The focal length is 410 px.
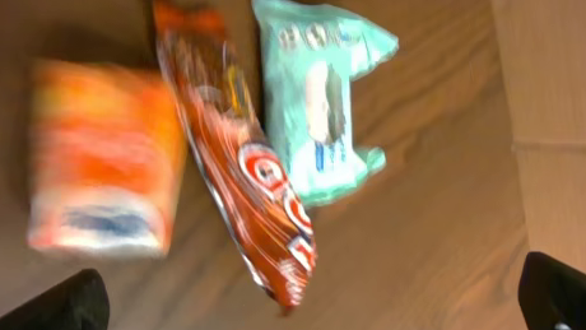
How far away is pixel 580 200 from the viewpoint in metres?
0.443

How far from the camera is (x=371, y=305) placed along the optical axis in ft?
1.087

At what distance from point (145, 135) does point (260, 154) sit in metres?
0.054

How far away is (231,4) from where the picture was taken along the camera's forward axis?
237 millimetres

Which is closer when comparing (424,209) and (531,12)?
(424,209)

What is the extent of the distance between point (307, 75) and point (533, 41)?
30.2 cm

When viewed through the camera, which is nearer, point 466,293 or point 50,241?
point 50,241

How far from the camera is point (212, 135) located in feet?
0.650

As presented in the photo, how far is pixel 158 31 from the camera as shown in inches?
8.03

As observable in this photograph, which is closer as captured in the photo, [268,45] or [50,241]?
[50,241]

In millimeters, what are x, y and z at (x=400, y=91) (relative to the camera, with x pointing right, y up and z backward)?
(88, 60, -333)

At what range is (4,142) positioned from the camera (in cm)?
17.9

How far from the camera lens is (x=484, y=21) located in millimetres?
405

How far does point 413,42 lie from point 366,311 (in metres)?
0.221

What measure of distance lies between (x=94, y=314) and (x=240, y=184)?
0.393ft

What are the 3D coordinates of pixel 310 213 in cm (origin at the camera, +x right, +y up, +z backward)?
(1.2, -3.3, -28.6)

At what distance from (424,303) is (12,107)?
13.56 inches

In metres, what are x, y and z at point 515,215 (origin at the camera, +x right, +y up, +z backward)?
(0.256, -0.058, -0.470)

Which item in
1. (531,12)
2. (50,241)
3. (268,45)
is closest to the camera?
(50,241)

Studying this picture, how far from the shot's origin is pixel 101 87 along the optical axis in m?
0.174

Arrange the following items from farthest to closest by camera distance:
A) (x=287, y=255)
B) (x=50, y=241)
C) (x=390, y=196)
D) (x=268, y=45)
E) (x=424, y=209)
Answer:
(x=424, y=209) → (x=390, y=196) → (x=268, y=45) → (x=287, y=255) → (x=50, y=241)

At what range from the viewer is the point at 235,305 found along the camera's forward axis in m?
0.256

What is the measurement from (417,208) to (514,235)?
0.634 feet
